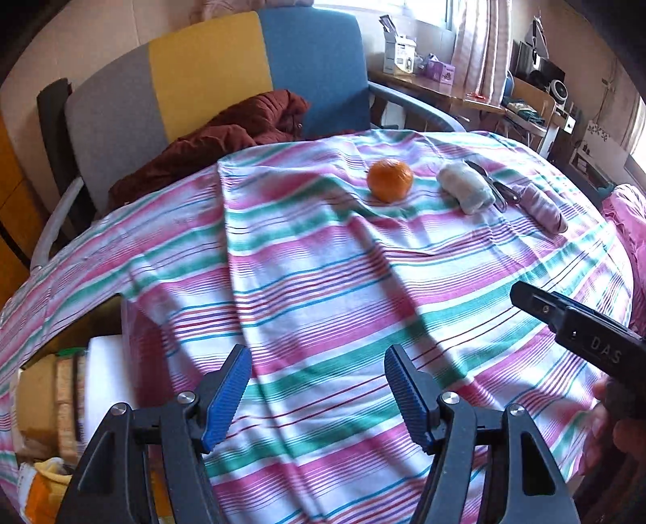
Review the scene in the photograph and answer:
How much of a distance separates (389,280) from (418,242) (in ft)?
0.20

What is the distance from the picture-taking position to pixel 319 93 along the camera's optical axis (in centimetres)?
67.2

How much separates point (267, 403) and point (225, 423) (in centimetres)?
7.9

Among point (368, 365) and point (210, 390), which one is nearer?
point (210, 390)

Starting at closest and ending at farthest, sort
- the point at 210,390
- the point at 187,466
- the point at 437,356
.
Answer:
1. the point at 187,466
2. the point at 210,390
3. the point at 437,356

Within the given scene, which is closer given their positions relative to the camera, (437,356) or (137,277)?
(437,356)

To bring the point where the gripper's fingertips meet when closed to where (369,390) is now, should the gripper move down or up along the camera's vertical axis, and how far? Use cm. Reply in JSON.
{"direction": "down", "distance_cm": 3.7}

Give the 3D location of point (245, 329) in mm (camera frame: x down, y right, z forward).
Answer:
(35, -54, 177)

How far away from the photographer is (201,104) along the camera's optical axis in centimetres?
56.3

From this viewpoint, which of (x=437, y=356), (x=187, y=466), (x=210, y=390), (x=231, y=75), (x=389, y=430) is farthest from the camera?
(x=231, y=75)

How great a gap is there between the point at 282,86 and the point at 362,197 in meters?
0.67

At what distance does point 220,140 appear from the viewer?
410 mm

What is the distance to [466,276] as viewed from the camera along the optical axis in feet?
0.67

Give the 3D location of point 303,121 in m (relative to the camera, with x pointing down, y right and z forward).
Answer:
(-0.556, -0.049, 0.729)

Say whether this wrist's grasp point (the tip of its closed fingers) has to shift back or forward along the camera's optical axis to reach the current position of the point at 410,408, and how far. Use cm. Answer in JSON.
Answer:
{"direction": "back", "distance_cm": 5.2}

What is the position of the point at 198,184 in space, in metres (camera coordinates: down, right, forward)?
(-0.131, -0.160, 0.287)

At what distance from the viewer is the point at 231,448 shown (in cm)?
12.3

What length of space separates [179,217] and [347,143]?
25.5 cm

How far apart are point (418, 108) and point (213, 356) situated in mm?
806

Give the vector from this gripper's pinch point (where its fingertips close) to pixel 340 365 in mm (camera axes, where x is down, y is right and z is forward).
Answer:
(22, 16, 30)

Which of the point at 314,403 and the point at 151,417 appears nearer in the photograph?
the point at 151,417

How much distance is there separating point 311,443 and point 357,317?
0.10 meters

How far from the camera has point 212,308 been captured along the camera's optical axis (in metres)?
0.19

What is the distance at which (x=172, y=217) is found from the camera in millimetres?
256

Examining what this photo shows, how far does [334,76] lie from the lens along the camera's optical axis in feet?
2.10

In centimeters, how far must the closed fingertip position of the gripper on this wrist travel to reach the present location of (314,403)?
4.7

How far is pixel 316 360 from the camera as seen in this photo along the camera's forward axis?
0.16 m
